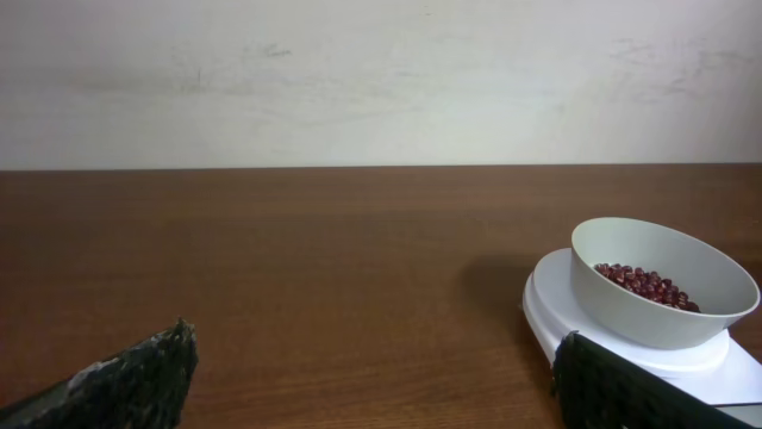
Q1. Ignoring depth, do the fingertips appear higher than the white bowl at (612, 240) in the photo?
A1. no

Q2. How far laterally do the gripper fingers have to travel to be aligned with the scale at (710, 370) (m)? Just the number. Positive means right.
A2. 0.240

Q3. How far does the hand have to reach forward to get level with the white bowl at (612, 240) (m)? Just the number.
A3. 0.230

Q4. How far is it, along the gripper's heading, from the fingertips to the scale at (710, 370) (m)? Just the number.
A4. 0.131

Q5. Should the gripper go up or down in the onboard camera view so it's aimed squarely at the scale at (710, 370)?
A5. down

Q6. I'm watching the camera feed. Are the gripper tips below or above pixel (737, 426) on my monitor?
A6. above

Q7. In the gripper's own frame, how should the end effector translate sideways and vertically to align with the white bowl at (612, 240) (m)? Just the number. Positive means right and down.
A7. (0.208, 0.100)

